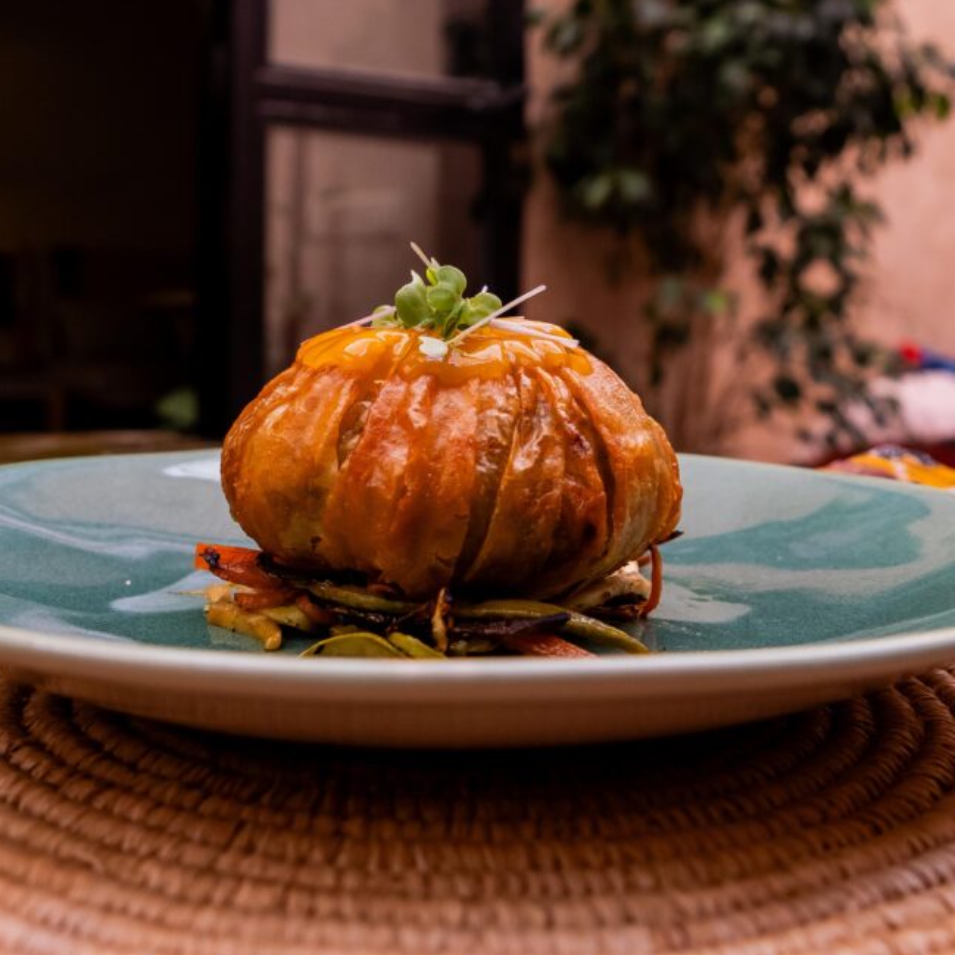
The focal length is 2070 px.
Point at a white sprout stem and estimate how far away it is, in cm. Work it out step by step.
Position in the image: (498, 312)
Edge pixels: (449, 342), (545, 284)
Size in pixels = √((545 − 449)² + (342 − 284)²) = 112 px
Real size ≈ 2.7 cm
Distance from the camera = focal length × real size ÷ size in pixels = 2070 × 2.7 ÷ 112 = 49.9 cm
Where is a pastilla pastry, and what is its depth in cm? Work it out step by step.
Position in the image: (451, 455)
Edge pixels: (228, 442), (677, 474)
Size in pixels = √((677 − 228)² + (474 − 442)²) = 450 px
Real size ≈ 10.3 cm
Distance from the camera = focal length × real size ÷ size in pixels = 2070 × 10.3 ÷ 450 = 47.4 cm
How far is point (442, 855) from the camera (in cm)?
38.0
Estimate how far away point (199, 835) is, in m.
0.387
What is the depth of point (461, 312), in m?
0.489
